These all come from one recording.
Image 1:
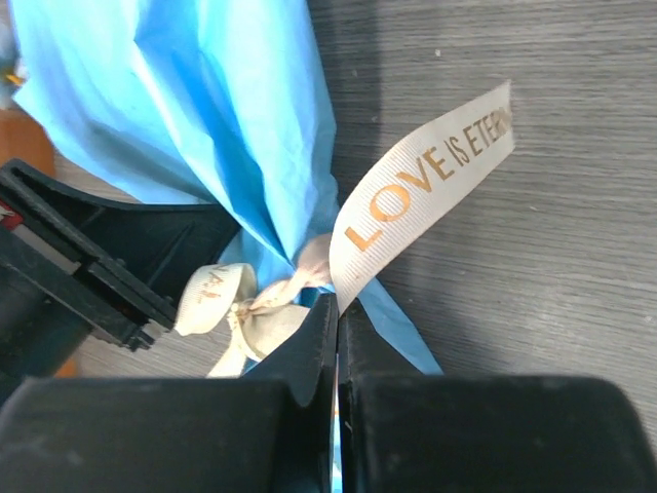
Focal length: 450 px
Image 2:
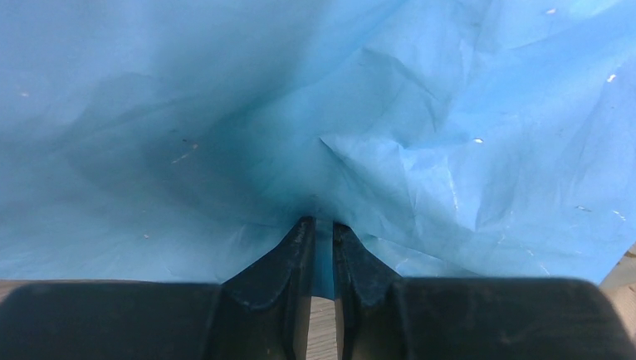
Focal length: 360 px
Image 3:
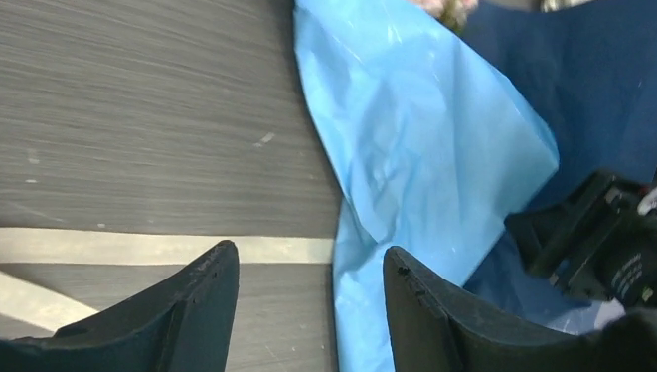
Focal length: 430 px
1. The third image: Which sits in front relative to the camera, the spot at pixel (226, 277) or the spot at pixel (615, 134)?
The spot at pixel (226, 277).
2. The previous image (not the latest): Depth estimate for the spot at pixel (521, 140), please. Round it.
It's about 16 cm away.
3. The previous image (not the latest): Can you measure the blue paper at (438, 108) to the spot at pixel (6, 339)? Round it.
Approximately 15 cm.
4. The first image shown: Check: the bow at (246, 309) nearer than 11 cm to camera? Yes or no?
no
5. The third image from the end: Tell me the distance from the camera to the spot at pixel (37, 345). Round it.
19 cm.
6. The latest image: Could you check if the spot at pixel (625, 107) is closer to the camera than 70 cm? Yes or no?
yes
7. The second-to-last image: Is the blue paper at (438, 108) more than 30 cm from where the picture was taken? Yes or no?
no
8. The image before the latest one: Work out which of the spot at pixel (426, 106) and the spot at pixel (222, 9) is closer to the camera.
The spot at pixel (222, 9).
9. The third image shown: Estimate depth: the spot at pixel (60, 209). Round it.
The spot at pixel (60, 209) sits about 30 cm away.
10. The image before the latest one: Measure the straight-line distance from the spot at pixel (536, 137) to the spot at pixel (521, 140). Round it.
Looks like 1 cm.
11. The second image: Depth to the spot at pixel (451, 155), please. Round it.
It's roughly 16 cm from the lens.
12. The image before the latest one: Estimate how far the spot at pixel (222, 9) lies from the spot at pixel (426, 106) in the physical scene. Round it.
8 cm
